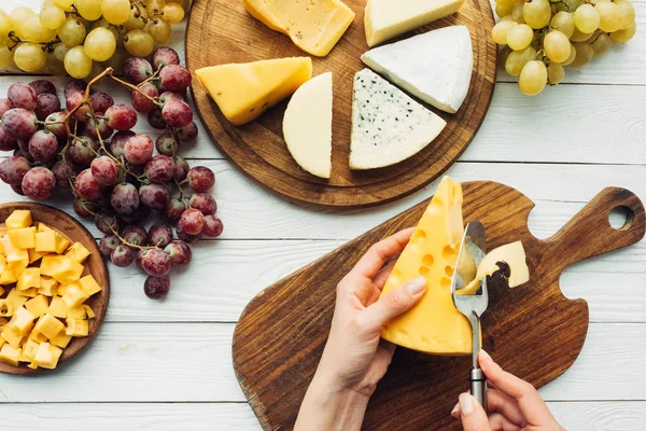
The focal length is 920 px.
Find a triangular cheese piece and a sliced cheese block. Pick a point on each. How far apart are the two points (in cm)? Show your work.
Triangular cheese piece: pixel (253, 85), depth ≈ 86.4 cm
Sliced cheese block: pixel (437, 272), depth ≈ 80.8 cm
Offset in the image plane ≈ 23.8 cm
Depth offset = 86.4 - 80.8 = 5.6 cm
Straight-line distance = √(offset in the image plane² + depth offset²) = √(23.8² + 5.6²) = 24.4 cm
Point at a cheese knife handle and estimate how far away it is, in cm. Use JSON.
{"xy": [479, 387], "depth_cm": 75.9}
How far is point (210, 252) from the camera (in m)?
0.897
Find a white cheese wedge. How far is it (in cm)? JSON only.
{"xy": [429, 66], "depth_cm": 89.6}
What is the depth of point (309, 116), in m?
0.877
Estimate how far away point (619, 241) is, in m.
0.908
